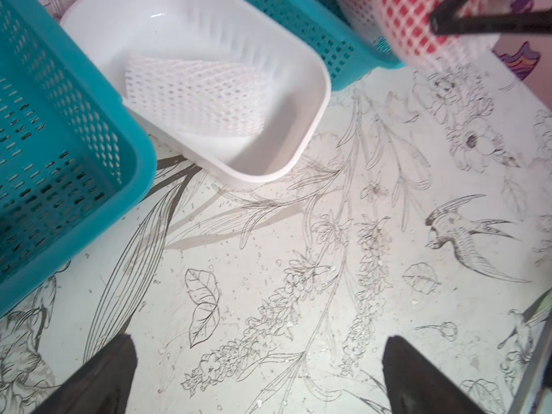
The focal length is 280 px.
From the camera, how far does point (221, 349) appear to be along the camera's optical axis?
268 millimetres

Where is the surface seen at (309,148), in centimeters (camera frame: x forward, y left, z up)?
(34.1, -4.0, 6.7)

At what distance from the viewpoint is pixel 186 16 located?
12.65 inches

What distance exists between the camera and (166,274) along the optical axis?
10.63 inches

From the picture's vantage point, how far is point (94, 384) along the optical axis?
7.3cm

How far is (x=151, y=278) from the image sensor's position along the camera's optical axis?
0.872 feet

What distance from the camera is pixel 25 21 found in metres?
0.188

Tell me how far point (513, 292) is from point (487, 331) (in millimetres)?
64

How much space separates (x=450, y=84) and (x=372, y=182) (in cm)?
21.5

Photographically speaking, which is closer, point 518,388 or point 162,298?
point 162,298

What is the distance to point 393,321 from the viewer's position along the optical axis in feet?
1.048

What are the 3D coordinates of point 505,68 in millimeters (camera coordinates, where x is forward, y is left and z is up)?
(467, -370, 212)

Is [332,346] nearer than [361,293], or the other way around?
[332,346]

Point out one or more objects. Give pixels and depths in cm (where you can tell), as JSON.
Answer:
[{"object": "loose net", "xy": [195, 98]}, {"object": "printed table", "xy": [307, 228], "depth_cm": 31.7}, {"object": "smooth white tray", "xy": [320, 89], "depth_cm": 29.5}]

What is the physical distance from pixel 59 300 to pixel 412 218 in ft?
1.246

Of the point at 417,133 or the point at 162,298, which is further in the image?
the point at 417,133

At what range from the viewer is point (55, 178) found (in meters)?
0.258

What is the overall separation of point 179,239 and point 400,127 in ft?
1.024
